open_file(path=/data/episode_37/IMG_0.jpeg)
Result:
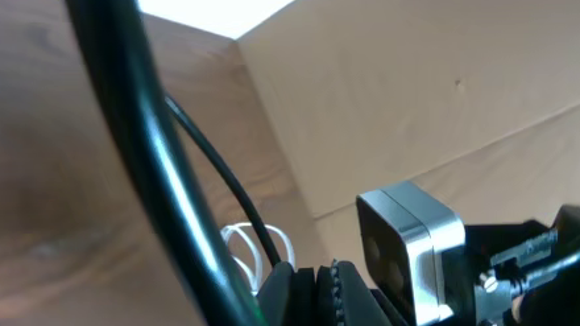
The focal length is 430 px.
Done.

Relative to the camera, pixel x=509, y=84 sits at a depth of 69.4 cm.
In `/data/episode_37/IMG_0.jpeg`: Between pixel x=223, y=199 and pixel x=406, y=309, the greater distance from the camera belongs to pixel x=223, y=199.
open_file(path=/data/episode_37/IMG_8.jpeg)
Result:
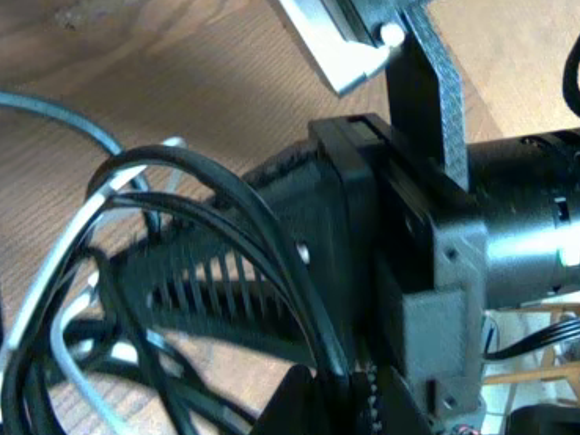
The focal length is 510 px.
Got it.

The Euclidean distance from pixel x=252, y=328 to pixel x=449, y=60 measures 9.4 cm.
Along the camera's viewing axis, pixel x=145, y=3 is 40.1 cm out.
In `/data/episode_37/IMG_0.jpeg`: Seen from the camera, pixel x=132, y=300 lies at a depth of 44.9 cm.
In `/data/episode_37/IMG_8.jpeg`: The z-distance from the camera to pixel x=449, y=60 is 12.7 cm.
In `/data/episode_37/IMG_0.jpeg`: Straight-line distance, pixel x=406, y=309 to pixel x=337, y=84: 70.4 cm.
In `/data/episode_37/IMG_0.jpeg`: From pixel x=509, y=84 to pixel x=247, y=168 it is 46.7 cm.
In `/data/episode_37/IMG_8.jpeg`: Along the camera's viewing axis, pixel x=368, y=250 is 14.3 cm out.
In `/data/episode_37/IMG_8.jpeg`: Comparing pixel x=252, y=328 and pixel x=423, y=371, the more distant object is pixel x=252, y=328.
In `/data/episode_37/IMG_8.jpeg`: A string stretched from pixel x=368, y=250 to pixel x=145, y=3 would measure 33.7 cm.
